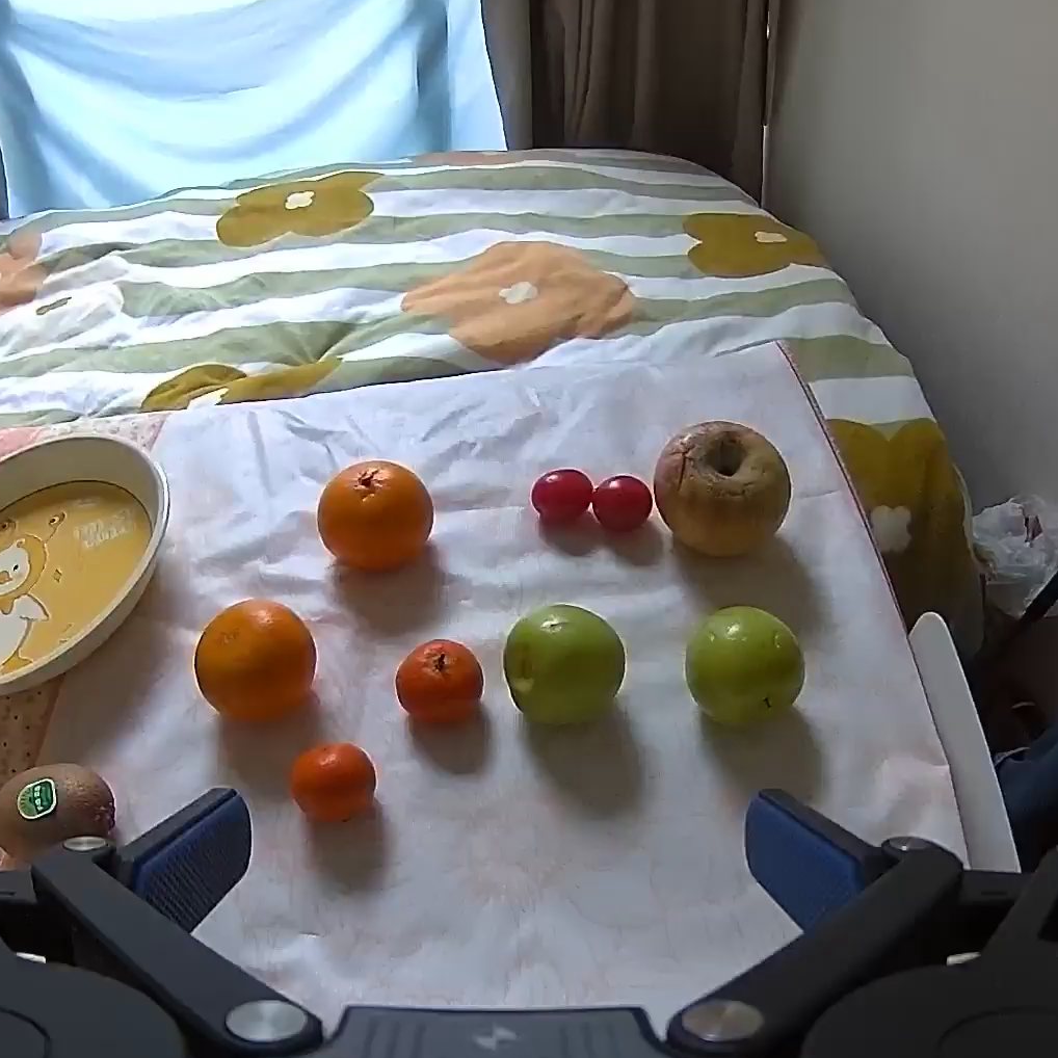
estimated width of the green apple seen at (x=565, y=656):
52 millimetres
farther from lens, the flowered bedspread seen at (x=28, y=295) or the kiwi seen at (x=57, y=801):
the flowered bedspread
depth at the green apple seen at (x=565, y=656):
324 millimetres
